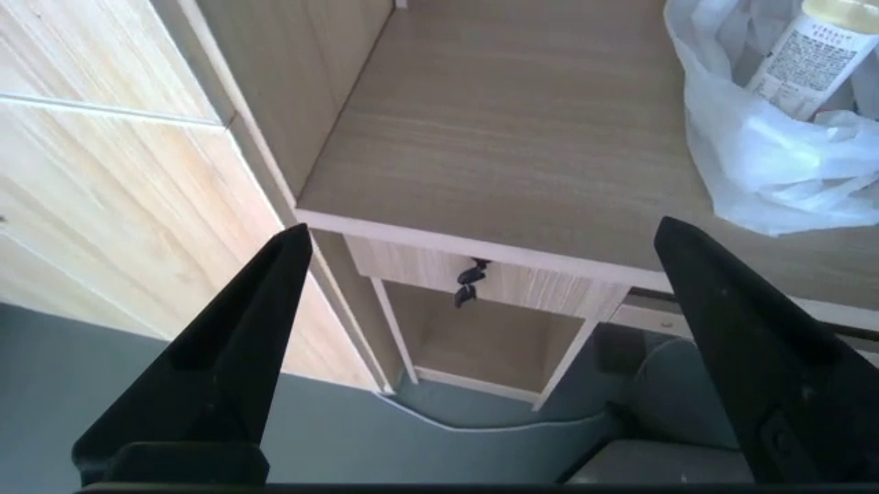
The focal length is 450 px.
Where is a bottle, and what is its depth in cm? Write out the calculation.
Position in the image: (828, 40)
Edges: (787, 26), (851, 71)
Span in pixels = √((851 - 787)² + (71 - 26)²) = 78 px
True span ≈ 5.6 cm
Distance from the camera = focal length · true span / span in pixels = 450 · 5.6 / 78 = 32.3 cm
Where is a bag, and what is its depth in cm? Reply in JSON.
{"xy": [789, 170], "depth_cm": 31.6}
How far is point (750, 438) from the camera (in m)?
0.092
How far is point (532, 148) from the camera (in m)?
0.420
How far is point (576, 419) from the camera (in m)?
0.932
